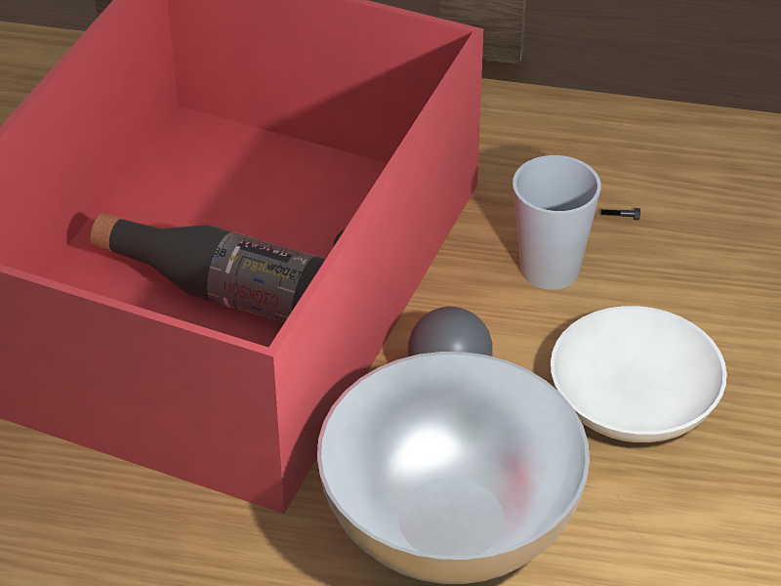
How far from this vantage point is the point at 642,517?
138.7 cm

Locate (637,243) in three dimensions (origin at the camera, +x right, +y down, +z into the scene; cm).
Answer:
(21.1, -4.2, 159.7)

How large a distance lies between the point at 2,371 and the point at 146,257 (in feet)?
0.58

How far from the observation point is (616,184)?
1.65 metres

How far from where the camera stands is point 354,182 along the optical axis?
165.1 cm

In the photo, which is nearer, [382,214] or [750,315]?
[382,214]

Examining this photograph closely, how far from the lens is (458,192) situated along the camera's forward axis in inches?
62.96

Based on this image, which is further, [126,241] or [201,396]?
[126,241]

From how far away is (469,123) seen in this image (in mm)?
1570

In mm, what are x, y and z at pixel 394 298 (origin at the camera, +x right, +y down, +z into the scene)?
(4, 4, 1507)

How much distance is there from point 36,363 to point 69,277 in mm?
188

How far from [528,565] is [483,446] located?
10.5cm

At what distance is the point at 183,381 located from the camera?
1331 millimetres

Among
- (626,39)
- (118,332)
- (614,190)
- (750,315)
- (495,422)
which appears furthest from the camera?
(626,39)

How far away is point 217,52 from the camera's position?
1.66 m

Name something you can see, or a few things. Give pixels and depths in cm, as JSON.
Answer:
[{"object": "bowl", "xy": [638, 373], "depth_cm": 148.5}, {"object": "bolt", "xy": [623, 213], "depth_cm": 161.5}]

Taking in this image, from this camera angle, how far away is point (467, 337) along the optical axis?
143.4 cm

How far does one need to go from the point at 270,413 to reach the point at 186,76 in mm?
485
